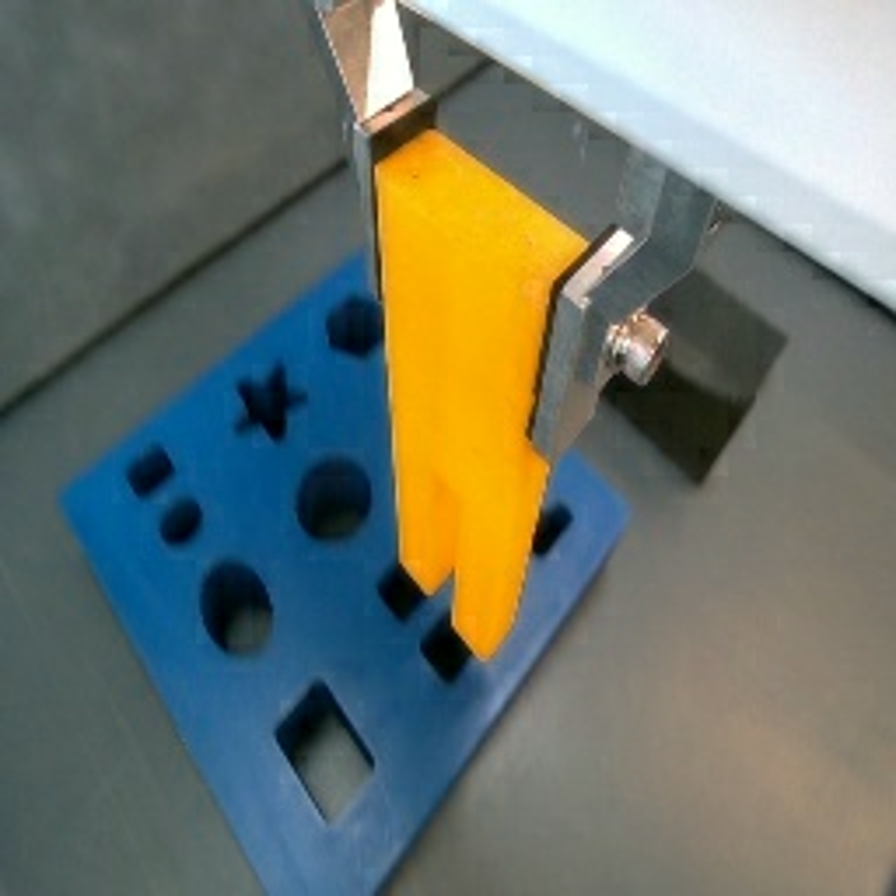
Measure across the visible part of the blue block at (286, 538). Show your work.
Actual size: about 22.5 cm
Endpoints: (161, 413), (485, 737)
Size in the image = sqrt((485 - 161)^2 + (737 - 413)^2) = 458 px
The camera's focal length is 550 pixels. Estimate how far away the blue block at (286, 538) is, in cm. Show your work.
Distance = focal length * actual size / size in the image = 550 * 22.5 / 458 = 27.0 cm
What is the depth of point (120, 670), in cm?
30.5
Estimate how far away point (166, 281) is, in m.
0.420
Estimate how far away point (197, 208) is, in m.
0.428
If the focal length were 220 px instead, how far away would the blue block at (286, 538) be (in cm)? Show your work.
Distance = focal length * actual size / size in the image = 220 * 22.5 / 458 = 10.8 cm
